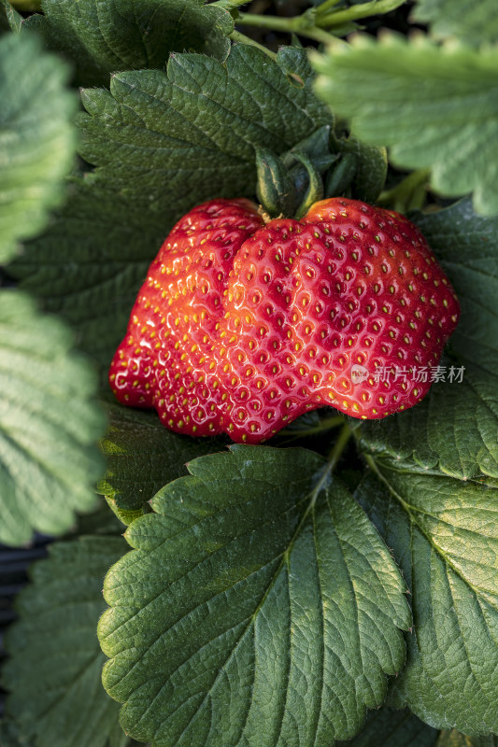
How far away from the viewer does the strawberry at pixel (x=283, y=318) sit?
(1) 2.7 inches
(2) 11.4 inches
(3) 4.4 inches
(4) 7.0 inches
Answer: (4) 7.0 inches
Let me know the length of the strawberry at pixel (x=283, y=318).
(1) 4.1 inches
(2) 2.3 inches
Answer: (2) 2.3 inches
